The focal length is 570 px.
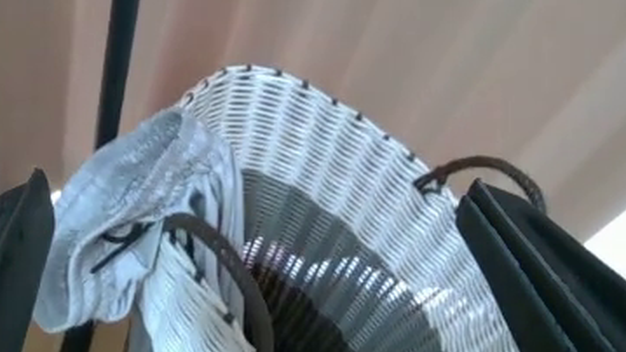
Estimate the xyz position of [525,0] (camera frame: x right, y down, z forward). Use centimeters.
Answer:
(22.5, -18.8, 67.5)

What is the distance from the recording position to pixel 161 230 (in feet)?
1.22

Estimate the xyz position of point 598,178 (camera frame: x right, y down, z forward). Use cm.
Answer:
(38.5, 0.7, 84.7)

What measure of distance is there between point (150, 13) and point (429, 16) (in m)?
0.32

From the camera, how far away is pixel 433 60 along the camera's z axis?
2.397 ft

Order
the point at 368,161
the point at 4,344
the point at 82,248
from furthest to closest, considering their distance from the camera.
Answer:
the point at 368,161 → the point at 82,248 → the point at 4,344

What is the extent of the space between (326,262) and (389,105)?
219 mm

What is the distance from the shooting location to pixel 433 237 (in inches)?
24.71

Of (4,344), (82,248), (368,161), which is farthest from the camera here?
(368,161)

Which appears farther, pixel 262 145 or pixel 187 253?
pixel 262 145

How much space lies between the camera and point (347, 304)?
0.71 m

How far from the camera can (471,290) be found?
0.59 metres

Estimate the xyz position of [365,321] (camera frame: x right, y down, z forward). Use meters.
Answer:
(0.062, 0.178, 0.699)

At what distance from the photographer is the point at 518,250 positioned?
0.428ft

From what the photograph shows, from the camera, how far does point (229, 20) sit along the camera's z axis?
0.66 meters

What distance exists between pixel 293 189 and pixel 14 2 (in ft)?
1.30

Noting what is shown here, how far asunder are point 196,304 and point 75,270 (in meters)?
0.09

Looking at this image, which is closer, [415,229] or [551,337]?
[551,337]

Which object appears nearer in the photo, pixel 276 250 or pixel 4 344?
pixel 4 344

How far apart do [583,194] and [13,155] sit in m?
0.83

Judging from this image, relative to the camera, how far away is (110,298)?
415 millimetres

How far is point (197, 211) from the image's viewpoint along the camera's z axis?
364mm
